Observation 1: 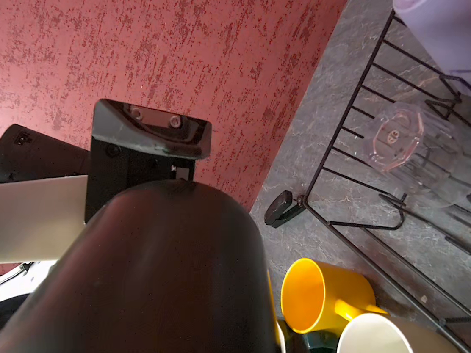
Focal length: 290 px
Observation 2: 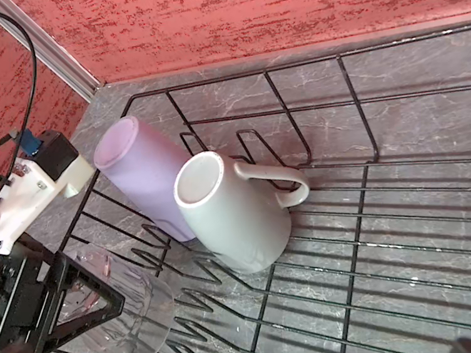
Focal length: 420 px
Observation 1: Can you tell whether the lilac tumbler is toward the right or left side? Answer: Right.
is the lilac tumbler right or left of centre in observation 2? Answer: Left.
